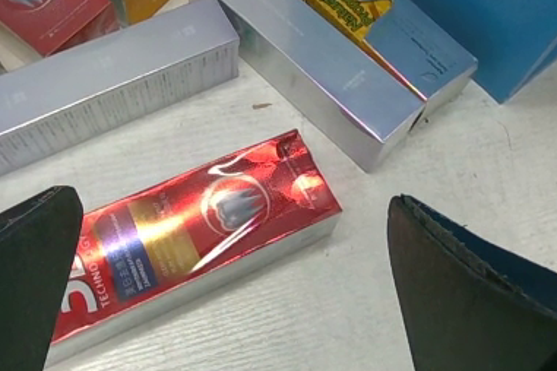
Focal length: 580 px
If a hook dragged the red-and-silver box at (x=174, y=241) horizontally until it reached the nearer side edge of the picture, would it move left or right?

left

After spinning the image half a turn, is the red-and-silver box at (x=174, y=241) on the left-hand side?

no

